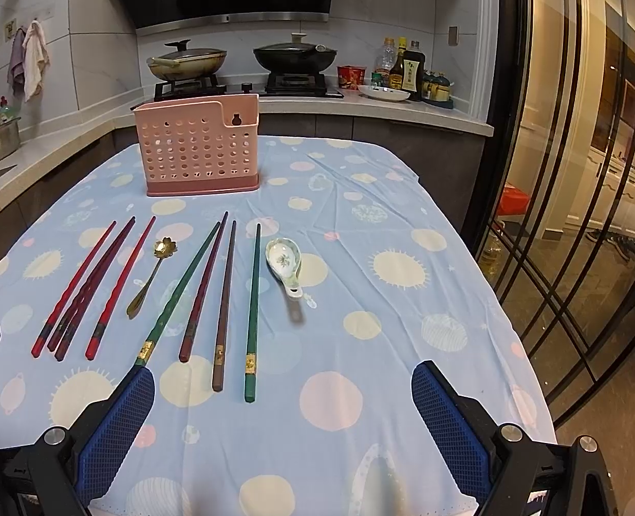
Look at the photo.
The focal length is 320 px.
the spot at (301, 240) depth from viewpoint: 37.7 cm
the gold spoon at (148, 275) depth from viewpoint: 30.6 cm
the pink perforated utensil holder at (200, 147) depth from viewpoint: 42.8 cm
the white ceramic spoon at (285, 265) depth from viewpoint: 33.4 cm
